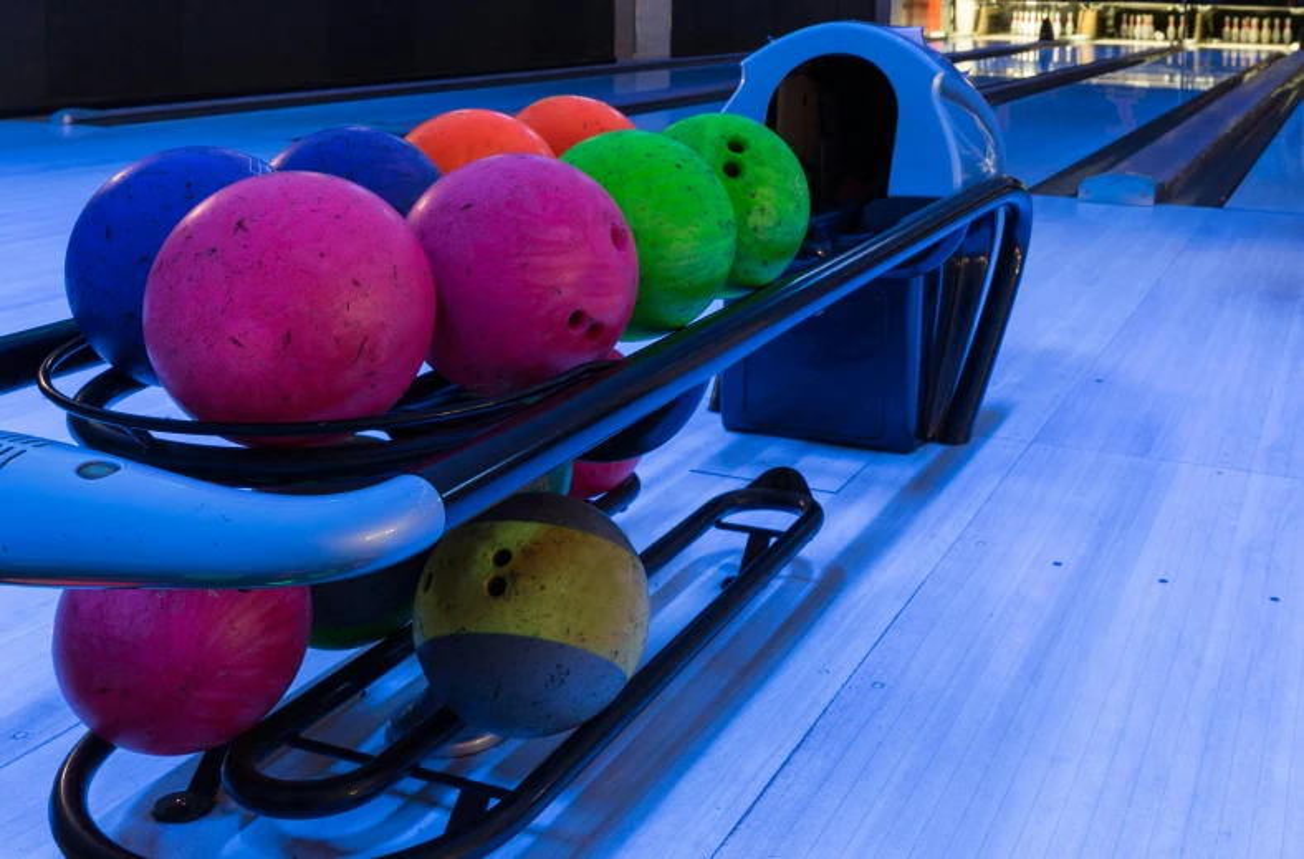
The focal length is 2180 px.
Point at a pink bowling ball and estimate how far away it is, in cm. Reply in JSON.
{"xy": [290, 302], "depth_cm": 186.1}
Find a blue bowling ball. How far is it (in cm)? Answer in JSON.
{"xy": [136, 244], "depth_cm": 204.4}
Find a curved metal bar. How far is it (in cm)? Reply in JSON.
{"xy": [725, 346], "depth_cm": 210.7}
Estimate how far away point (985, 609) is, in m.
2.71
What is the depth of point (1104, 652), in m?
2.58
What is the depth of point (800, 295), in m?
2.27
